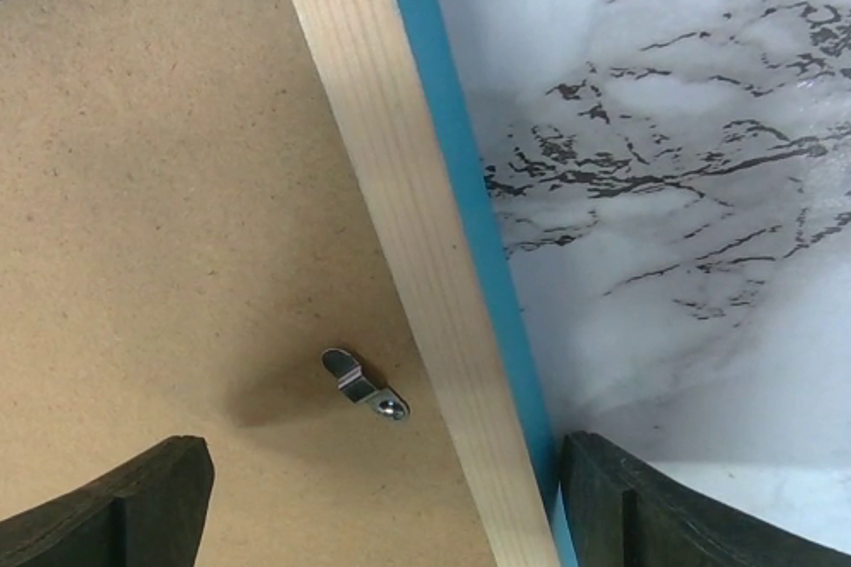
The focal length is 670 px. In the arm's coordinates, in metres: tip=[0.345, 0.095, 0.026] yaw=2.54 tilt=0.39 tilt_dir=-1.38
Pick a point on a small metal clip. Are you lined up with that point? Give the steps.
Small metal clip: at (359, 390)
Spot straight below the gripper: (391, 433)
Offset right in the image ≈ -0.006 m
Offset up in the image ≈ 0.013 m
Image right, in the arm's axes = (cos(yaw), sin(yaw)) = (cos(2.54), sin(2.54)) = (-0.824, 0.566)
Image up, in the arm's axes = (-sin(yaw), cos(yaw)) = (-0.566, -0.824)
Move = offset right * image right + offset up * image up = -0.006 * (-0.824, 0.566) + 0.013 * (-0.566, -0.824) = (-0.002, -0.014) m
New position = tip + move = (0.345, 0.095) + (-0.002, -0.014) = (0.343, 0.081) m
Distance to move = sqrt((-0.002)^2 + (-0.014)^2) = 0.014 m
Lined up (within 0.02 m)? 0.014 < 0.02, so yes
